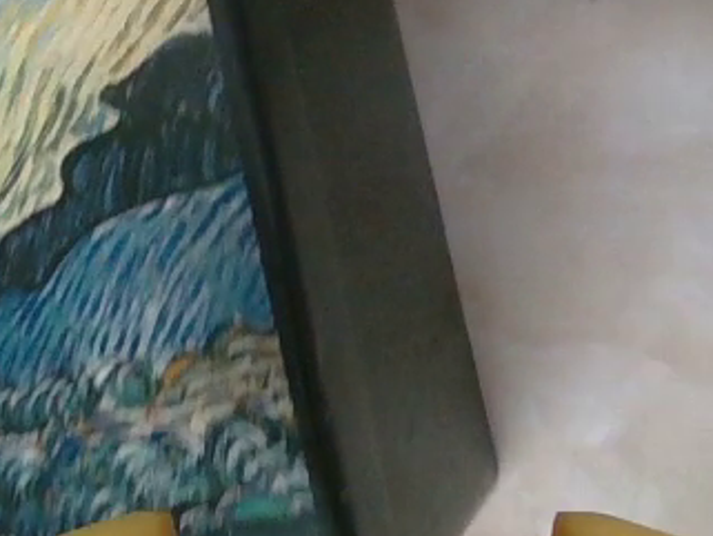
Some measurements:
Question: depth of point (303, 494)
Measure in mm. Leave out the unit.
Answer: 114

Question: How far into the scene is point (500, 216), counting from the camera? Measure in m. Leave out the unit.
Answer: 0.188

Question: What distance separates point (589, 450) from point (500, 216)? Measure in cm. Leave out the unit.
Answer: 5.3

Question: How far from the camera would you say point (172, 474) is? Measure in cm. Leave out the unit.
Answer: 12.0

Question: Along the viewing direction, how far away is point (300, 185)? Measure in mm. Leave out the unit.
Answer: 118

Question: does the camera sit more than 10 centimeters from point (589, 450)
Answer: Yes

